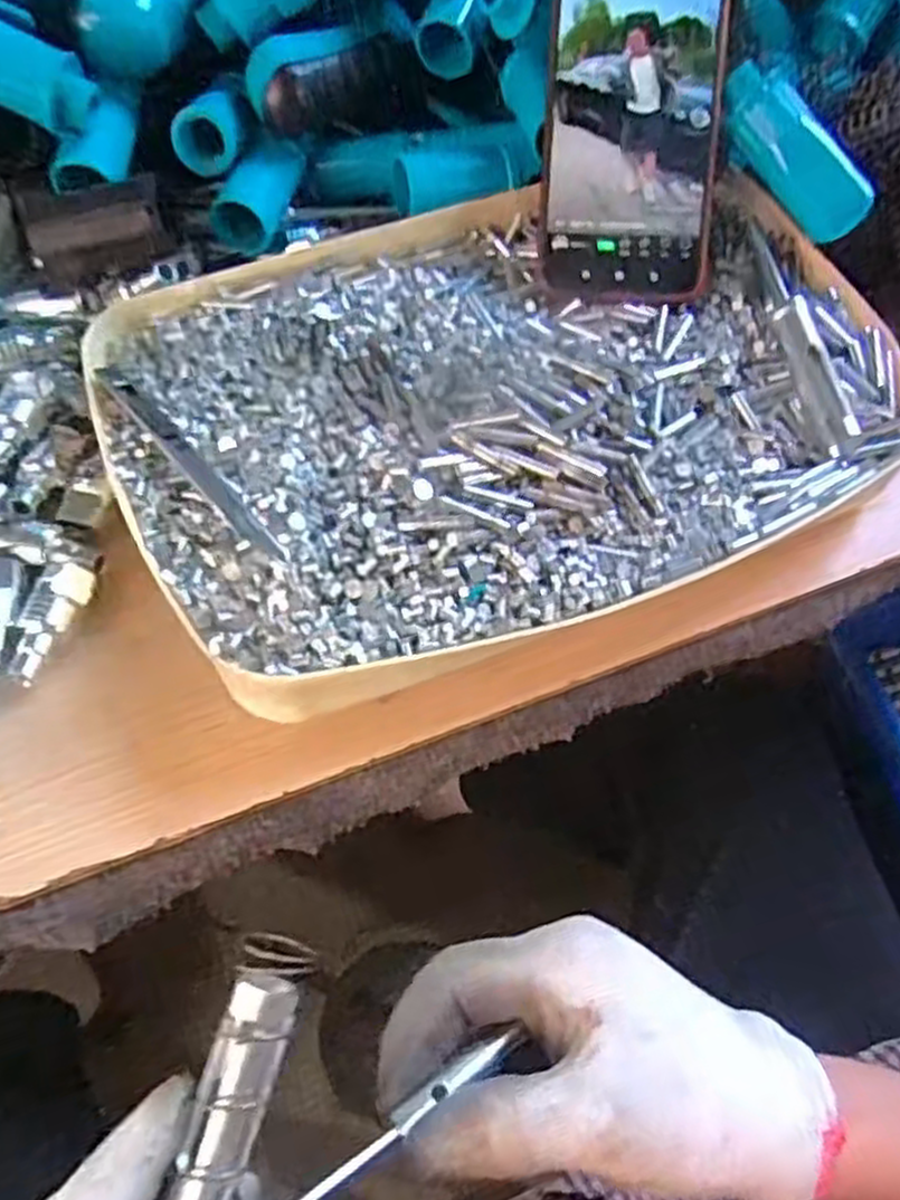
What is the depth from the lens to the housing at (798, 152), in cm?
39.5
